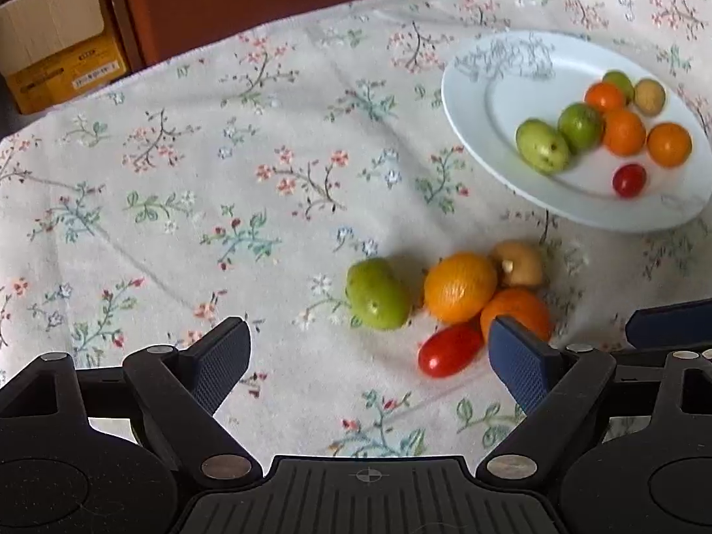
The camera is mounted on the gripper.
To pass between the tan round fruit at (519, 264) and the red cherry tomato at (628, 182) without going around either, which side of the red cherry tomato at (628, 182) should the fingers skim past, right or left?
Answer:
Left
To group a napkin with the tan round fruit at (519, 264), which side of the photo, right or left, should it be placed on?
Answer:
Right
If the items were listed from top to bottom as they appear in the image, would the red cherry tomato at (628, 182) come after the small red oval tomato at (454, 347)?
Answer:
No
